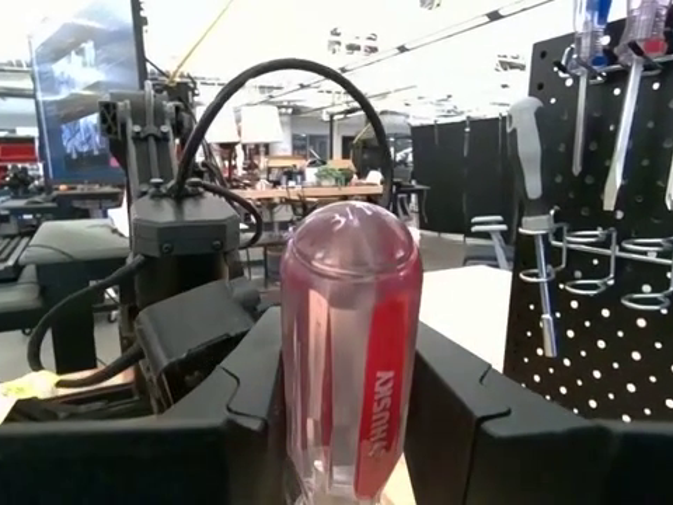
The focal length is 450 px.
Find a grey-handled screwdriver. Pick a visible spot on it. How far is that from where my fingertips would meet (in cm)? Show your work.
Where the fingertips would meet: at (346, 332), depth ≈ 10.9 cm
Grey-handled screwdriver: at (537, 225), depth ≈ 34.4 cm
Forward = object depth - fingertip depth = 34.4 - 10.9 = 23.5 cm
Right of the fingertips ≈ 16.9 cm
Down from the fingertips ≈ -4.1 cm
Distance = sqrt(forward^2 + right^2 + down^2) = sqrt(23.5^2 + 16.9^2 + (-4.1)^2) = 29.2 cm
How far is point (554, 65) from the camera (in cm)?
35.4
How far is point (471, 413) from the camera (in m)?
0.062
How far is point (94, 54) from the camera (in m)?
0.930
